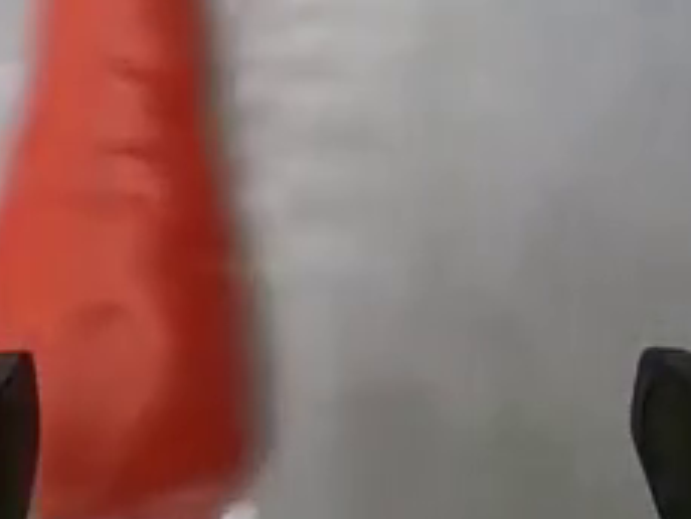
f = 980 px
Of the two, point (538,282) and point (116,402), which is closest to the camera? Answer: point (116,402)
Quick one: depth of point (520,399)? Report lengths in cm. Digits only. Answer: 15.4
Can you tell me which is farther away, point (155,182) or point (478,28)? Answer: point (478,28)
